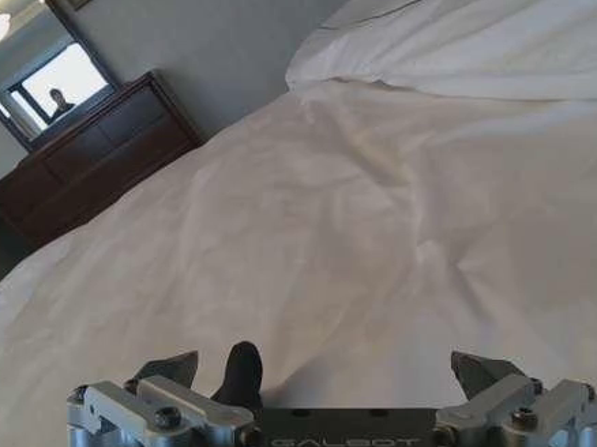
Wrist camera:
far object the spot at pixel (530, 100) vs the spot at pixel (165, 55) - The spot at pixel (165, 55).
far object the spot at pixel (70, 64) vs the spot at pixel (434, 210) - The spot at pixel (70, 64).
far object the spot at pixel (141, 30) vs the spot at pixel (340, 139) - The spot at pixel (141, 30).
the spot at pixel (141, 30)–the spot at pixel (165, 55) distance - 8 in.
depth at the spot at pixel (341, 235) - 21 in.
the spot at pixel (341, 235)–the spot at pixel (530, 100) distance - 9 in.
